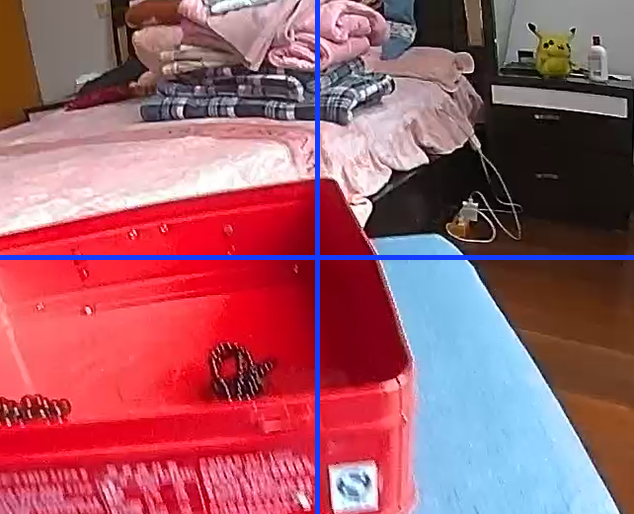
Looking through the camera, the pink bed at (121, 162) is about 1.11 m away.
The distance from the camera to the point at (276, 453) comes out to 0.18 m.
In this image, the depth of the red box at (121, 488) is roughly 0.18 m.
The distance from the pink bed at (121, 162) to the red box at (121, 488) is 1.02 m.
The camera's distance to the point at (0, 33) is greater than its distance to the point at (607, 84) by 1.52 m.
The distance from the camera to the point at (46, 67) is 3.44 m.
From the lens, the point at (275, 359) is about 0.32 m away.
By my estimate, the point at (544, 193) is 1.92 m from the camera.
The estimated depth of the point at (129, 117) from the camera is 1.74 m.
